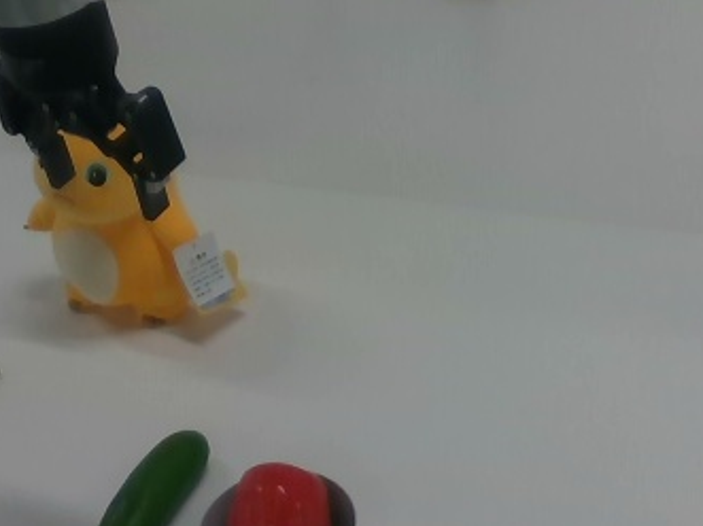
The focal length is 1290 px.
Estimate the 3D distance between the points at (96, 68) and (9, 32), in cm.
5.9
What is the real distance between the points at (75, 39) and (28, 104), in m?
0.135
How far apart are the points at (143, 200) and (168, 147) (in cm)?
4.7
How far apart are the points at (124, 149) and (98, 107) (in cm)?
3.5
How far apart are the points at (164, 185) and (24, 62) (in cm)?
13.2
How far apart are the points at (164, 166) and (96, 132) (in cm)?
5.1
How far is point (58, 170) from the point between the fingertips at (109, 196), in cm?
4.5
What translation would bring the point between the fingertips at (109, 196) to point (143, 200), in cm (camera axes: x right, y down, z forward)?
3.0, 0.5, -4.4
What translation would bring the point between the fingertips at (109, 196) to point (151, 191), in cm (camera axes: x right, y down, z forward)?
3.6, -0.1, -4.9
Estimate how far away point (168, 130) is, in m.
0.857
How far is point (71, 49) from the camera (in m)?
0.817
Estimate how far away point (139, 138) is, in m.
0.845
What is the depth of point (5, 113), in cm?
92.2
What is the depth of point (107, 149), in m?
0.866
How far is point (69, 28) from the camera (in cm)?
80.8
